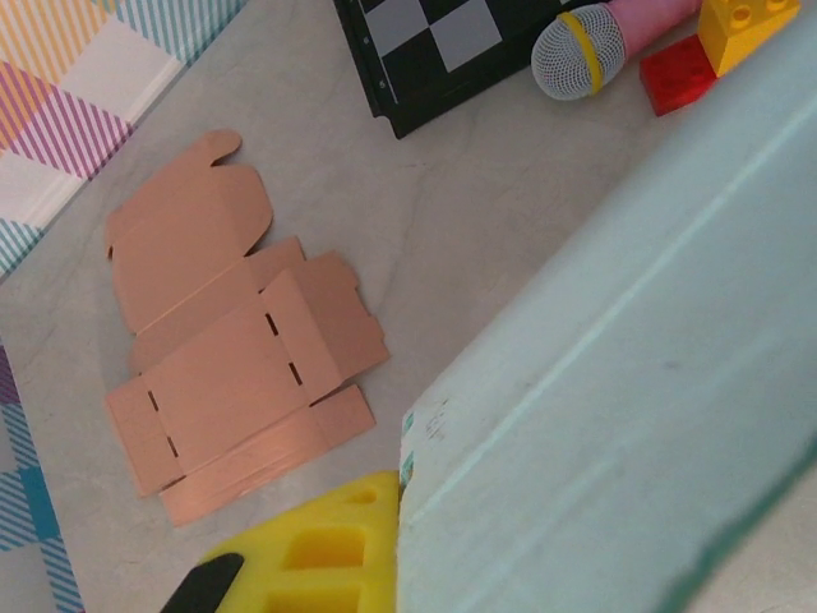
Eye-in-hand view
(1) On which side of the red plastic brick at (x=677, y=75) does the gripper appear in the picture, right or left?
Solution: left
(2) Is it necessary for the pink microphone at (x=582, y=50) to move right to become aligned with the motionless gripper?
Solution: no
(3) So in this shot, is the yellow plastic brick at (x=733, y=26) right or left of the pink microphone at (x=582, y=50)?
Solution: right
